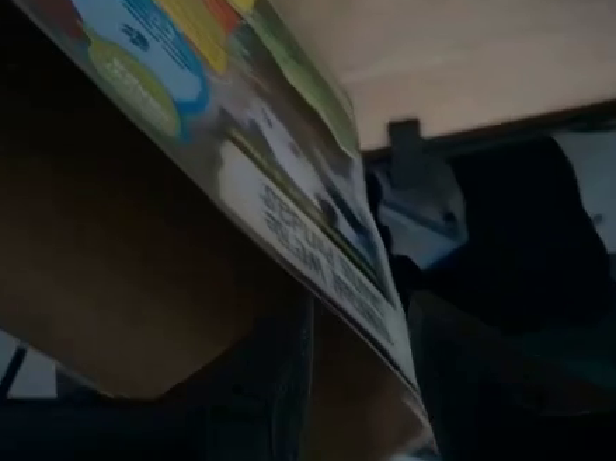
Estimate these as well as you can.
Q1. Estimate the real-world distance between point [487, 349] and point [211, 446].
A1. 0.050 meters.

Q2. Under 0.03 meters from the camera, point [263, 449]? True or false?
A2. False.

Q3. How far from the camera would you say point [487, 349] is?
A3. 0.073 meters.

